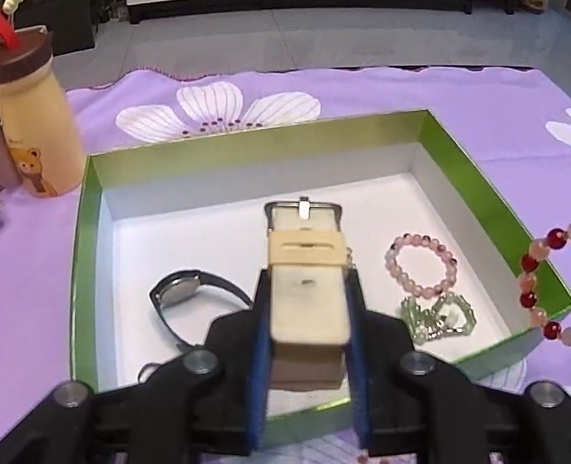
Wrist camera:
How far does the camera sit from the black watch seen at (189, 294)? The depth is 29.8 cm.
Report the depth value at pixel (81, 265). Looks like 23.2 cm.
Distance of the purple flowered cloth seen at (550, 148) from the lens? About 42.4 cm.
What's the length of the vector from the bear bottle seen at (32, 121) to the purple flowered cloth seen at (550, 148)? It comes to 53.5 cm.
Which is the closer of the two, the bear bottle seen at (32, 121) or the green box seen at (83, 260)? The green box, I think.
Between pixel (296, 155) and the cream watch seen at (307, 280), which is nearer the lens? That would be the cream watch seen at (307, 280).
